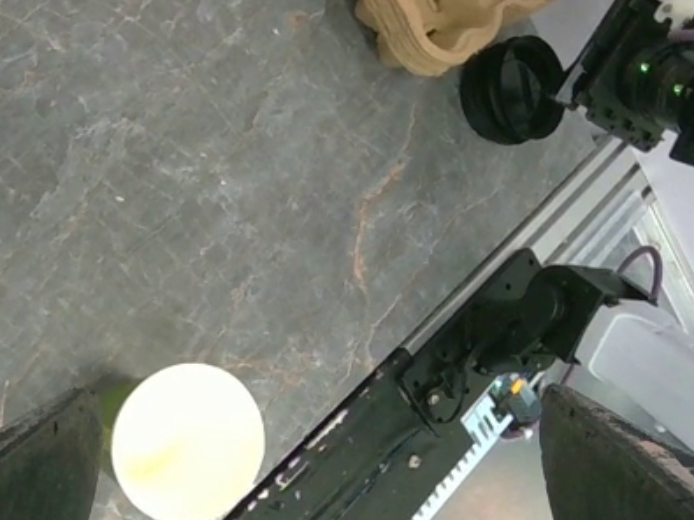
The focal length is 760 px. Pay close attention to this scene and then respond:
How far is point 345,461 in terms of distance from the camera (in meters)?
0.595

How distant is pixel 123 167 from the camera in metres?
0.525

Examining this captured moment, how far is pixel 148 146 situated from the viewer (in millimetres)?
537

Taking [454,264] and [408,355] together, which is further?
[454,264]

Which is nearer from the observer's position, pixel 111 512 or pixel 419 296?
pixel 111 512

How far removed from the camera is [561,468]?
131mm

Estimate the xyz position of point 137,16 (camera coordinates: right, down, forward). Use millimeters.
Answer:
(-149, -172, 544)

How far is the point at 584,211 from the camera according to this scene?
794 millimetres

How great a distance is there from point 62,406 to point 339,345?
0.485 m

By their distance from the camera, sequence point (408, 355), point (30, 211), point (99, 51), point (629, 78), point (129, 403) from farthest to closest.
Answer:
point (408, 355) > point (629, 78) > point (99, 51) > point (30, 211) > point (129, 403)

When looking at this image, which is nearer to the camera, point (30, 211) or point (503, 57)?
point (30, 211)

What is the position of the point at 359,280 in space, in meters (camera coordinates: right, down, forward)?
(0.009, 0.017, 0.625)

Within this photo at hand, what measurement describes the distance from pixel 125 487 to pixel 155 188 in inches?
8.81

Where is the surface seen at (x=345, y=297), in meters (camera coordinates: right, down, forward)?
(-0.002, 0.031, 0.615)

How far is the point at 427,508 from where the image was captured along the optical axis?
63.5 cm

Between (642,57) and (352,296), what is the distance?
0.280 m

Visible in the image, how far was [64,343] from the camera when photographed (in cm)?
48.8

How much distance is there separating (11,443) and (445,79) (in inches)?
25.30

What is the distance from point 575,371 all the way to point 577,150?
0.249 meters

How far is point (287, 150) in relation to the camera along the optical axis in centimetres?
60.1

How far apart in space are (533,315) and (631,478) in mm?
500

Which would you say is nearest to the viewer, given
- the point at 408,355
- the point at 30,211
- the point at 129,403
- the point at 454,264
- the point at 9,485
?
the point at 9,485

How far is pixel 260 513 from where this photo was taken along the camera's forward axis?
21.66 inches
